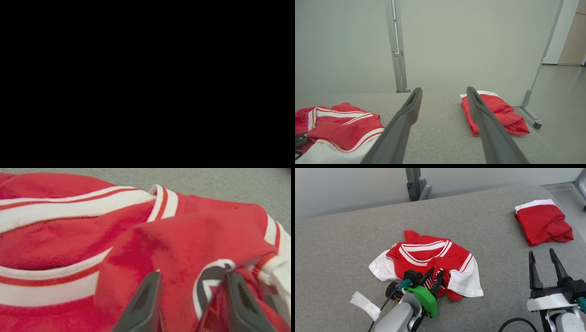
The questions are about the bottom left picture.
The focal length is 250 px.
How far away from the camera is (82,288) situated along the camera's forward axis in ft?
0.462

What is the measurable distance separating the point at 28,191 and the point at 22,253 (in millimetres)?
45

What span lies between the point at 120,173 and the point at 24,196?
9.5 cm

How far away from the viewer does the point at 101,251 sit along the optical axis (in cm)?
15.2

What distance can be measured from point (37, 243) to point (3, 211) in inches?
1.12

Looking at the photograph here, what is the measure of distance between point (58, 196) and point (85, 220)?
0.090ft

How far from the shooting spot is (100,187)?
0.182 meters

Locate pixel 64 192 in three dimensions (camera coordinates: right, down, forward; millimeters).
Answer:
(-51, -37, 171)

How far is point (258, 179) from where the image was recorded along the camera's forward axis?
0.270 metres

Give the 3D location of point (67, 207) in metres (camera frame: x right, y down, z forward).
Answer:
(-0.046, -0.025, 0.160)

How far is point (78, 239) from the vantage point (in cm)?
15.2

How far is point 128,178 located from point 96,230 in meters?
0.093

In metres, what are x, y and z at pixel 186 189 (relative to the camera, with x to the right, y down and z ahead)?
(0.039, -0.056, 0.232)

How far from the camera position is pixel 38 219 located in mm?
154

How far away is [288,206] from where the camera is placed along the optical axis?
243mm

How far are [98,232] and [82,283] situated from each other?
32 millimetres

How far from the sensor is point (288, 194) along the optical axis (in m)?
0.259

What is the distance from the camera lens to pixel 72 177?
0.603 ft
